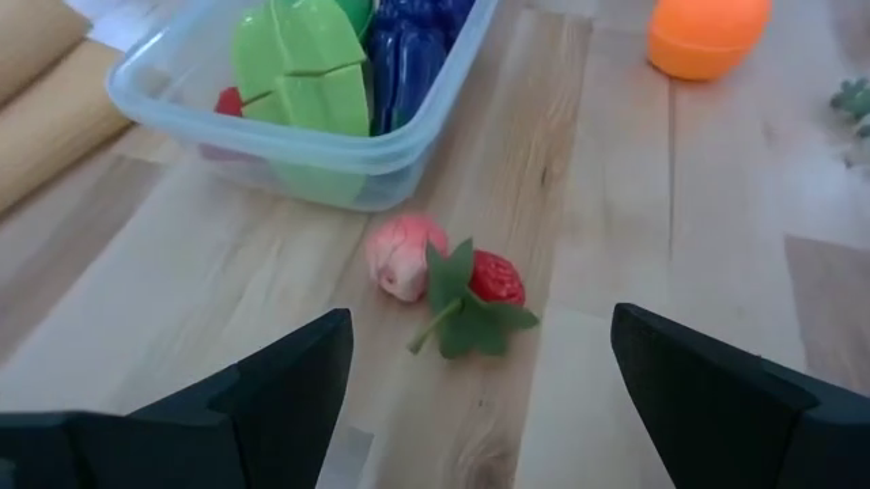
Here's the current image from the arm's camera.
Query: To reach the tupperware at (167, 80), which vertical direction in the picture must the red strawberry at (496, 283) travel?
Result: up
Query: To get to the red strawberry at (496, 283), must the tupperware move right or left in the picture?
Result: right
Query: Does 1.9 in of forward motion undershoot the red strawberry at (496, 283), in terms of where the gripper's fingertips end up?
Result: no
